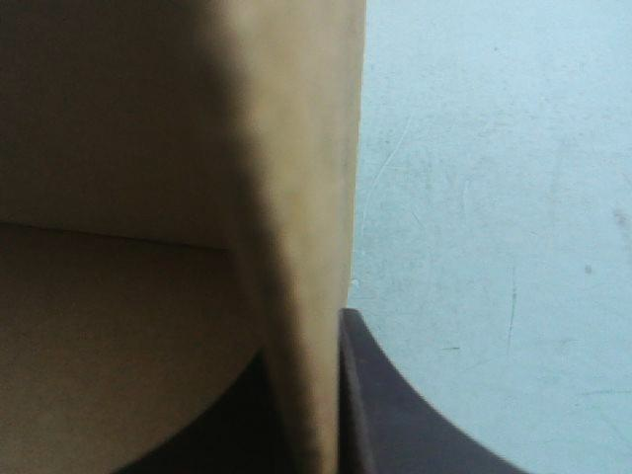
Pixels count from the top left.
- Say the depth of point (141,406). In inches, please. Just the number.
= 7.0
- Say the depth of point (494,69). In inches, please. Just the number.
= 12.3
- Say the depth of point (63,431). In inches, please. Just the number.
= 6.9
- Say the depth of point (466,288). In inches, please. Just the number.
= 8.5
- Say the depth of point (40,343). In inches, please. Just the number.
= 7.6
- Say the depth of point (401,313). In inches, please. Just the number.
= 8.2
